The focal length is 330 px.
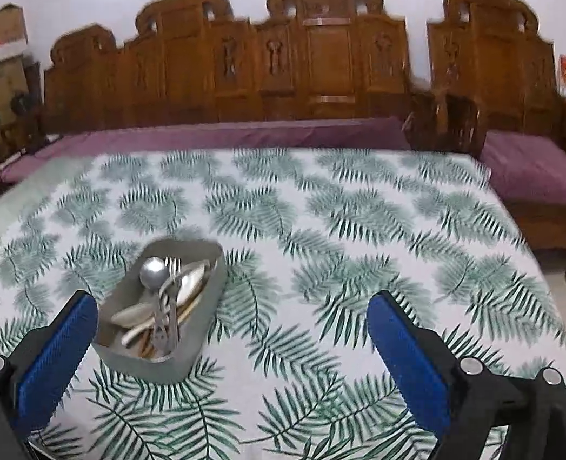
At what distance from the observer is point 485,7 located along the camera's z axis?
1.044 m

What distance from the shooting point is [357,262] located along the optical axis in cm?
49.4

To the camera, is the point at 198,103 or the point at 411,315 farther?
the point at 198,103

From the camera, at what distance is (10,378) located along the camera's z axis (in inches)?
2.27

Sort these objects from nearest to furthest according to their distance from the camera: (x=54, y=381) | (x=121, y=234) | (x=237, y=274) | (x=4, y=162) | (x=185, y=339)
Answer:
(x=54, y=381), (x=185, y=339), (x=237, y=274), (x=121, y=234), (x=4, y=162)

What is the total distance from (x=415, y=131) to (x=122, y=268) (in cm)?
103.8

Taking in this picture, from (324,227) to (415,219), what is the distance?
0.564 feet

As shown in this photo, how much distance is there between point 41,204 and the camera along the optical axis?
2.336 feet

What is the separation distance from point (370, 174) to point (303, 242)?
11.03 inches

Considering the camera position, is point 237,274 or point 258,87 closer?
point 237,274

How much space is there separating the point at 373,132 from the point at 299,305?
3.290 ft

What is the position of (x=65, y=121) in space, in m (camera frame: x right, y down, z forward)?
(-1.335, -0.665, 1.666)

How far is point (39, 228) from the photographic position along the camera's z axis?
0.616 meters

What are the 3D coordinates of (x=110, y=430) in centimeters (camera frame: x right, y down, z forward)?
(-17.5, 22.4, 27.8)

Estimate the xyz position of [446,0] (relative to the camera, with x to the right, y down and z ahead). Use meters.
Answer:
(0.780, -0.973, 1.089)

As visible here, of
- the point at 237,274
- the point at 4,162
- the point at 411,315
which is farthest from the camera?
the point at 4,162

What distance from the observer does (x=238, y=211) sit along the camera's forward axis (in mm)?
631

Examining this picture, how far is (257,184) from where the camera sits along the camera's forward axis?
28.41 inches

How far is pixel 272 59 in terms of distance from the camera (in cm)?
135.5

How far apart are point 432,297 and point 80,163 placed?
40.98 inches

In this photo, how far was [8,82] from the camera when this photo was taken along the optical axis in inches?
54.70

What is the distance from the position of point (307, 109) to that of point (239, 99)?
322mm

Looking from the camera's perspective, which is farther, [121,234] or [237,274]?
[121,234]
